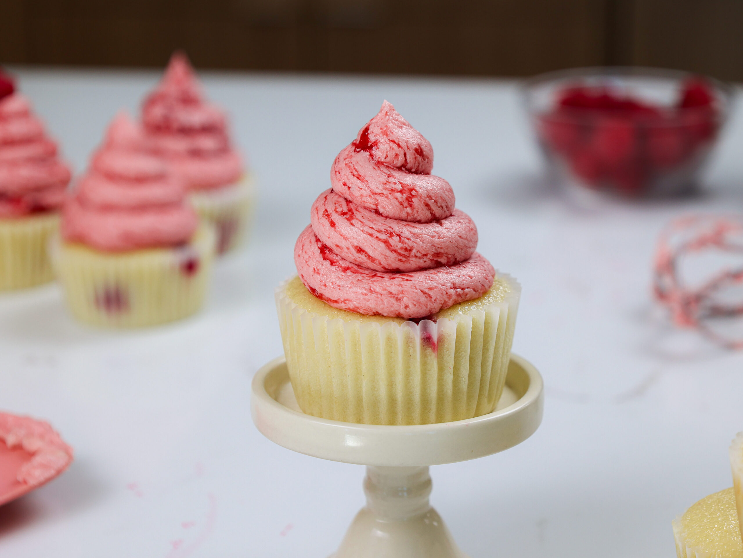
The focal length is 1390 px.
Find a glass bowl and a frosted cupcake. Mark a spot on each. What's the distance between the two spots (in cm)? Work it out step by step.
Glass bowl: pixel (626, 126), depth ≈ 78.4 cm
Frosted cupcake: pixel (394, 293), depth ≈ 38.7 cm
Gap in the image plane ≈ 16.4 cm
Depth gap = 78.4 - 38.7 = 39.7 cm
Distance = √(gap in the image plane² + depth gap²) = √(16.4² + 39.7²) = 43.0 cm
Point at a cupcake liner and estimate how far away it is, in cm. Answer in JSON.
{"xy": [398, 364], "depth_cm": 39.1}
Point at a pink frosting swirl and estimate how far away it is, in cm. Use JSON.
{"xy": [389, 230], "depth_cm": 39.1}
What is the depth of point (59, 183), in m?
0.711
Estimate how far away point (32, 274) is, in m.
0.714
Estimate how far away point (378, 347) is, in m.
0.389
